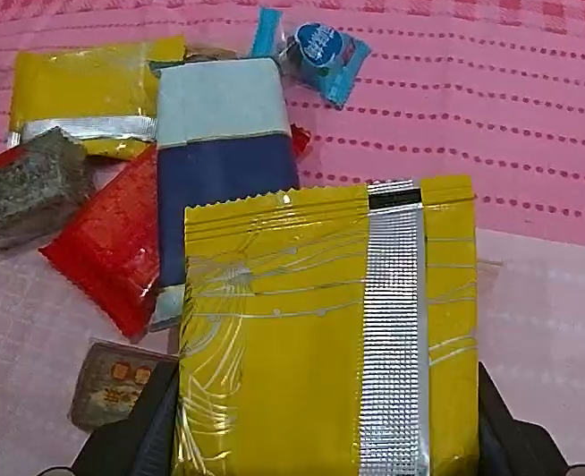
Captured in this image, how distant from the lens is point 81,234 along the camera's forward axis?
0.698 ft

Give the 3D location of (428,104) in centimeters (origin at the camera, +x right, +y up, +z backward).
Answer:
(6.1, 6.0, -23.8)

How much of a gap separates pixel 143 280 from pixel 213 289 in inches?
3.42

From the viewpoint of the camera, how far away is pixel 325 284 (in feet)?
0.371

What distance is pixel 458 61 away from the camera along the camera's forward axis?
0.249 meters

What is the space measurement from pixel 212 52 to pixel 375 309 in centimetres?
19.8

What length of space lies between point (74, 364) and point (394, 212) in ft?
0.469

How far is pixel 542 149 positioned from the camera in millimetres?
214

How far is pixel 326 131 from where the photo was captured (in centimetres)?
23.9

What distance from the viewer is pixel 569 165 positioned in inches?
8.14

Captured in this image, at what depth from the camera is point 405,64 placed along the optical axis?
0.254 m

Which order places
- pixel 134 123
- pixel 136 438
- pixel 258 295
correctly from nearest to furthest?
pixel 136 438 < pixel 258 295 < pixel 134 123

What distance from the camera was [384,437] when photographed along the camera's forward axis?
9.3 cm

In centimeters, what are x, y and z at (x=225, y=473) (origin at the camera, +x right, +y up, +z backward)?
(-1.3, -4.4, -9.7)

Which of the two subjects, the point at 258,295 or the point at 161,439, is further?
the point at 258,295

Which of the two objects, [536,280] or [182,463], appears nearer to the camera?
[182,463]

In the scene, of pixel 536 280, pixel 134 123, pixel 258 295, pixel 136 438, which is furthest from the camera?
pixel 134 123

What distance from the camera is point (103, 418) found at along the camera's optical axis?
16.0 cm

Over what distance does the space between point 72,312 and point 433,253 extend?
156mm

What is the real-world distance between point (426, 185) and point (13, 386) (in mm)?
176

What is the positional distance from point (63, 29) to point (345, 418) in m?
0.339

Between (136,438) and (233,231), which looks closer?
(136,438)

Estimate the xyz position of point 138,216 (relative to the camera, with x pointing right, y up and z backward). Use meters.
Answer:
(-0.061, 0.008, -0.212)
